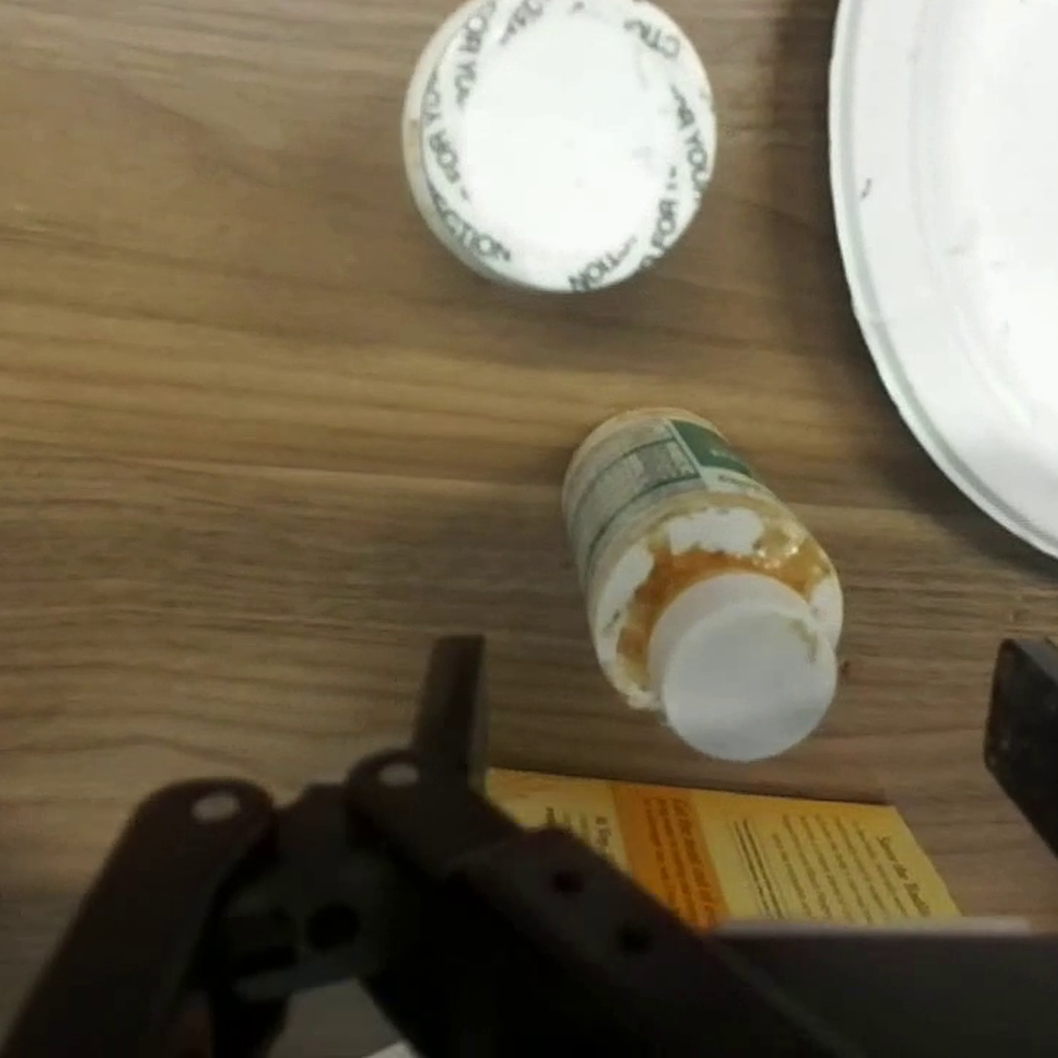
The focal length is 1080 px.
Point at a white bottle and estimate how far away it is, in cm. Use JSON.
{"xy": [704, 567], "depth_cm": 16.4}
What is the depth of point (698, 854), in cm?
25.2
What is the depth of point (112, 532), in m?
0.240
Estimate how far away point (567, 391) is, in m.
0.238
